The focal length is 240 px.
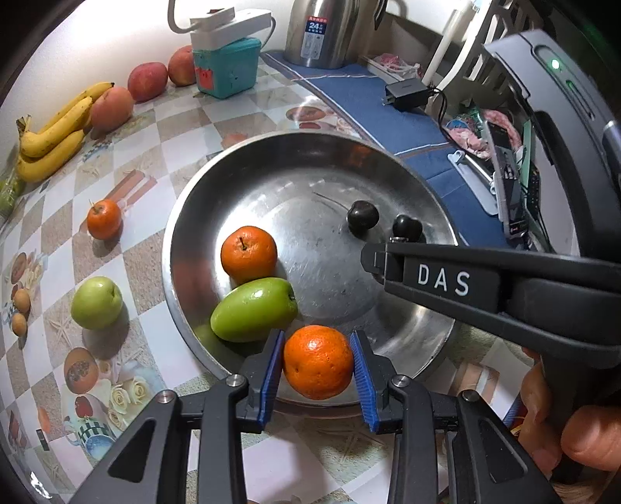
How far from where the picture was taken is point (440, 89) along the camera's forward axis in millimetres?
293

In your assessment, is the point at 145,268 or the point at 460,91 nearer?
the point at 145,268

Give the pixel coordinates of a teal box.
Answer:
[227,67]

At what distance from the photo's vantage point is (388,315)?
18.3cm

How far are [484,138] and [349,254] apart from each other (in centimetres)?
45.9

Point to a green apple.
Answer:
[96,302]

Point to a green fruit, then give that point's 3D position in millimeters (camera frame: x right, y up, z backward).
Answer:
(254,308), at (-35, -20, -135)

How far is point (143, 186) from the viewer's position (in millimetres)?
185

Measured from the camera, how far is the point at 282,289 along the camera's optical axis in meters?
0.14

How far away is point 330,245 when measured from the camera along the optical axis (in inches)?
7.73

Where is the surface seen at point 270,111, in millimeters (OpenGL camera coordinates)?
(-57, 208, -252)

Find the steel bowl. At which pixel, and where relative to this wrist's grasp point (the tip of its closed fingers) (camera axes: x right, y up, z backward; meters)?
(386, 158), offset (0.071, 0.147, -0.077)

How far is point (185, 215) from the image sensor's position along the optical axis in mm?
154

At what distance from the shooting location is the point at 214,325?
0.439ft

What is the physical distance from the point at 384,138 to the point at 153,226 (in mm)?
288

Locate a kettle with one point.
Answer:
[330,30]

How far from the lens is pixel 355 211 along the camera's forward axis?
0.19 meters

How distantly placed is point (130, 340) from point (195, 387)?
0.214ft

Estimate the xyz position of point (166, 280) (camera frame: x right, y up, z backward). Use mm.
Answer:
(-94, -5, -131)

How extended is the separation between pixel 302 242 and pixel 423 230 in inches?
4.58

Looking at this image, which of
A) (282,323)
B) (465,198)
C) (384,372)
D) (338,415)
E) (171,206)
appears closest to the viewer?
(384,372)

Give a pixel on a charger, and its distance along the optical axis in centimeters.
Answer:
(406, 95), 28.4 centimeters
